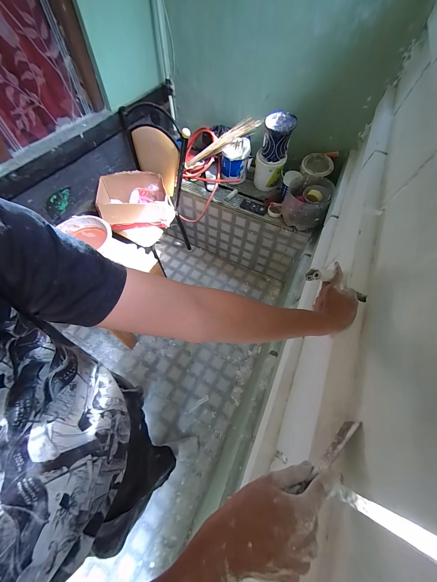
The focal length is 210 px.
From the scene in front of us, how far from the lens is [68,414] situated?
0.939 feet

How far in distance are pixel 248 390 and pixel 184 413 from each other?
41.8 cm

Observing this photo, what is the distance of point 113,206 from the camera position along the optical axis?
109.1 cm

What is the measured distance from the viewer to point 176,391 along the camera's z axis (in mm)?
1328

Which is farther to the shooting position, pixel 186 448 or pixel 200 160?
pixel 200 160

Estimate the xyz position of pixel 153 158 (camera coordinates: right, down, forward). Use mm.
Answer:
(-363, -743, 1192)

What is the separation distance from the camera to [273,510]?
225 millimetres

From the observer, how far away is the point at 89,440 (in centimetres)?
28.9

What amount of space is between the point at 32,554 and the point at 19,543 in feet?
0.088

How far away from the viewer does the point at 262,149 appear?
1.226 m

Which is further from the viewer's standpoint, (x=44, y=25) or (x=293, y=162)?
(x=293, y=162)

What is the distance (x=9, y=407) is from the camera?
20.3cm

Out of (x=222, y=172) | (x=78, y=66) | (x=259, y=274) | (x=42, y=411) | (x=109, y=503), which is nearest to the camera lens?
(x=42, y=411)

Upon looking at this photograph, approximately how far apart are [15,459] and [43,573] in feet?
0.339

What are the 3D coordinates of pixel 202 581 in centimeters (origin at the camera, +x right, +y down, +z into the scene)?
(-1.5, 28.0, 20.5)

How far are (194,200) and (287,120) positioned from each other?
67.7 cm

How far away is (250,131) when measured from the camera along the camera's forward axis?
3.885 feet

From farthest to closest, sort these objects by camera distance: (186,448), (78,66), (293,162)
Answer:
1. (293,162)
2. (186,448)
3. (78,66)

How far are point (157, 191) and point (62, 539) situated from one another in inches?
53.24

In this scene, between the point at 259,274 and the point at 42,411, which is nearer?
the point at 42,411

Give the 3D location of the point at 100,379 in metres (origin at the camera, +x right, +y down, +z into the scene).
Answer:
(-0.226, 0.170, 0.409)

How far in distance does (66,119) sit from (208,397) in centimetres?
159.5

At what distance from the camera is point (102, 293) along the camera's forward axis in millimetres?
235
